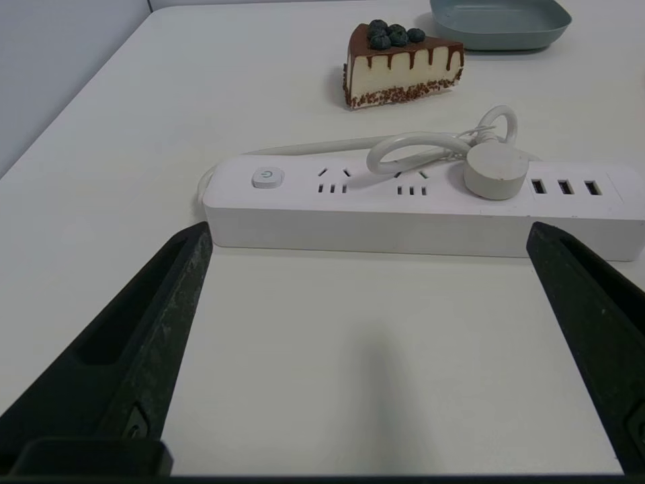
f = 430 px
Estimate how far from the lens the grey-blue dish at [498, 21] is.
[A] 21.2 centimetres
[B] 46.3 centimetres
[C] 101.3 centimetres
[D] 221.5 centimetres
[B] 46.3 centimetres
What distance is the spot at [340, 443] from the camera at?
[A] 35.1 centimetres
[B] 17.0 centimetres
[B] 17.0 centimetres
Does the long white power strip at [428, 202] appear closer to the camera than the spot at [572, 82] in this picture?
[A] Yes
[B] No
[A] Yes
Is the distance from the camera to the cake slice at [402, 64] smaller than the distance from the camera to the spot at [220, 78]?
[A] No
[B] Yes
[B] Yes
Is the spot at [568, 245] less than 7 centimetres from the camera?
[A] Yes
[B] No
[B] No
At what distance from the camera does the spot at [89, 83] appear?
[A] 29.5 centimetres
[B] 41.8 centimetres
[B] 41.8 centimetres
